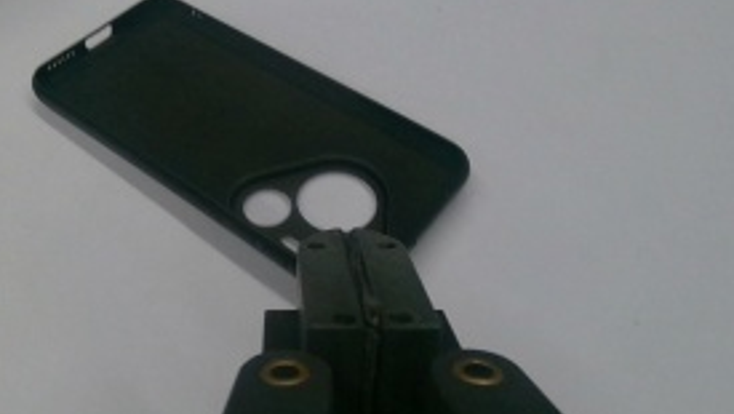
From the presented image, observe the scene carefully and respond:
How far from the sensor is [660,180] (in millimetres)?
236

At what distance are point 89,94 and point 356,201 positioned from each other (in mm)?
118

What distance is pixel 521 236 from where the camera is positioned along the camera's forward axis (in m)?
0.213

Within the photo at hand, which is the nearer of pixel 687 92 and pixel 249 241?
pixel 249 241

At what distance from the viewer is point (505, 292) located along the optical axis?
0.199 meters

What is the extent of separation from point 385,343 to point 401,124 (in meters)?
0.164

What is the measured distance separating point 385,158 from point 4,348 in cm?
14.6

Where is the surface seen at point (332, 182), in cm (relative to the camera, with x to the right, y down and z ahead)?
(-1.3, -0.9, 21.6)

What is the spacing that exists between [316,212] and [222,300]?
4.7 centimetres

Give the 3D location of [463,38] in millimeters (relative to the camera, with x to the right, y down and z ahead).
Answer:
(42, -76, 275)

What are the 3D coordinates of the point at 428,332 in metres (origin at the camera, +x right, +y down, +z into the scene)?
(0.008, 0.017, 0.078)

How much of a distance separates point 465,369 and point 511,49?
225 mm

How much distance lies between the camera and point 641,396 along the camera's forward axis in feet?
0.598

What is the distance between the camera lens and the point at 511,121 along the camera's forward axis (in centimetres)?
24.6

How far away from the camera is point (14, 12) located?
0.255m

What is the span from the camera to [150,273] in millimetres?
186

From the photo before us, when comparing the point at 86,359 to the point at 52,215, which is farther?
the point at 52,215

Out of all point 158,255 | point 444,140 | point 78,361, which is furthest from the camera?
point 444,140

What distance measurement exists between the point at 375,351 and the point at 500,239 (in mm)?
140

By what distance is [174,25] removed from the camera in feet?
0.847

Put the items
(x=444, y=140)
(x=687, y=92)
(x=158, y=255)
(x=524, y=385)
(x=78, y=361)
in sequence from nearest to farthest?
(x=524, y=385), (x=78, y=361), (x=158, y=255), (x=444, y=140), (x=687, y=92)

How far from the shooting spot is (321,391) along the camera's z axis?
0.067 metres

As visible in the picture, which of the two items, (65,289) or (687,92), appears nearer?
(65,289)
